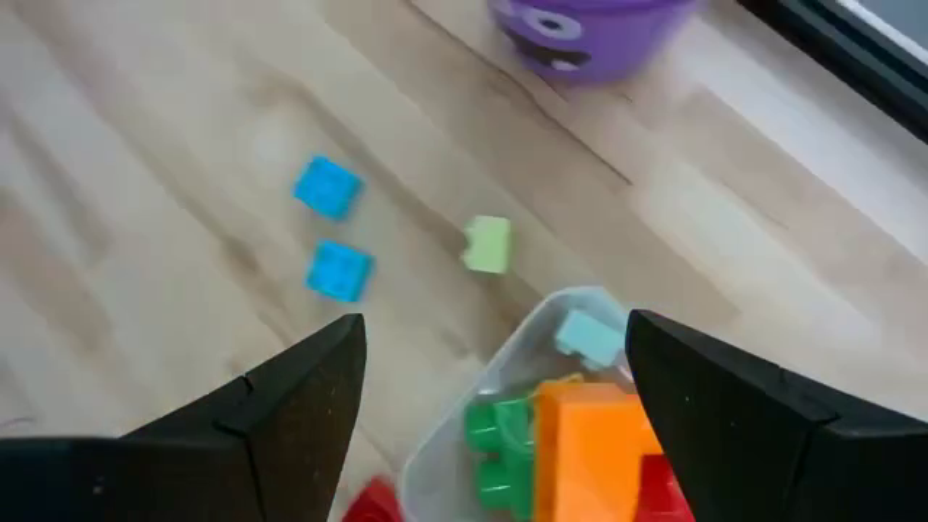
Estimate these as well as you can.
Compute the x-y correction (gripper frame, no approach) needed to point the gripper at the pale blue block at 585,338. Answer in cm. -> right by 5.5, down by 7.1
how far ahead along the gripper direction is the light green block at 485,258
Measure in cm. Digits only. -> 15.6
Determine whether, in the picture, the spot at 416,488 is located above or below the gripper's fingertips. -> below
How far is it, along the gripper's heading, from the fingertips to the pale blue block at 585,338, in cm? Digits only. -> 12.5
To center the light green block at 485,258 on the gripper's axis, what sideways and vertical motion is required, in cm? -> right by 0.2, down by 3.7
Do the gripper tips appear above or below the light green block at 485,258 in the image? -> below
